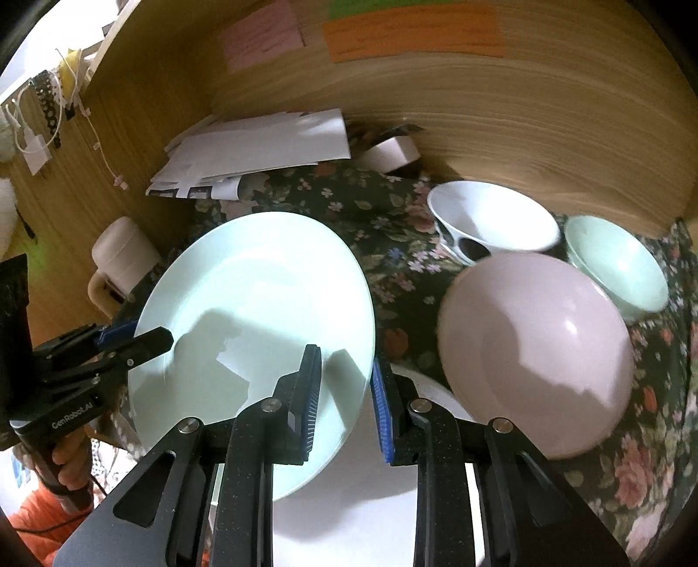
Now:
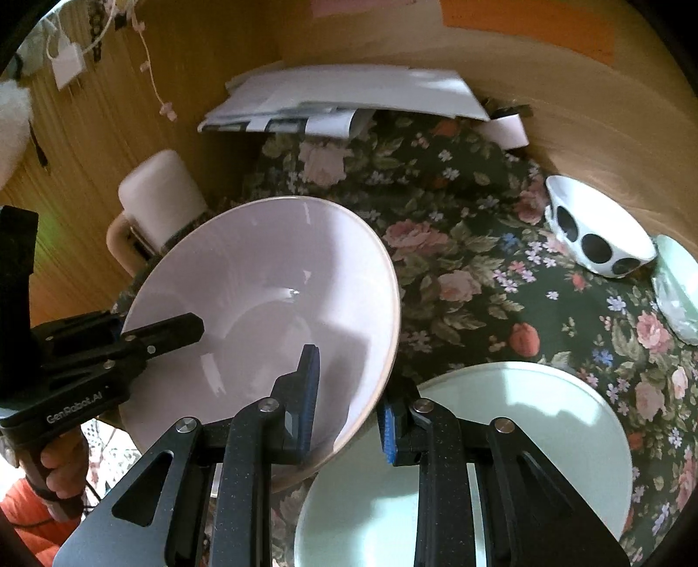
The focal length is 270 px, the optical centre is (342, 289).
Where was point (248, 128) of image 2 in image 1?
[177, 194]
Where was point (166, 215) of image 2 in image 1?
[130, 268]
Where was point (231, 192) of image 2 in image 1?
[179, 241]
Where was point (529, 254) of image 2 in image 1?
[412, 265]
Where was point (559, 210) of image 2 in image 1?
[437, 221]
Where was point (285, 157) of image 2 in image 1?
[212, 211]
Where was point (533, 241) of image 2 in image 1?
[419, 251]
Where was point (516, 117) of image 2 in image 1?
[393, 139]
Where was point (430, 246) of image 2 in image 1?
hidden
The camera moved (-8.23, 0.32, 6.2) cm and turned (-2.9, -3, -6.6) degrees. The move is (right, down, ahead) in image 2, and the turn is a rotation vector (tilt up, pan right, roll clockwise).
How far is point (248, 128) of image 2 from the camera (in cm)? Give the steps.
Same point in image 1: (177, 194)
Lens distortion: too large to triangulate
Depth ≈ 21.3 cm
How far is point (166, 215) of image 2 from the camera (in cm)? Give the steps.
Same point in image 1: (130, 268)
Lens distortion: too large to triangulate
Depth ≈ 21.7 cm
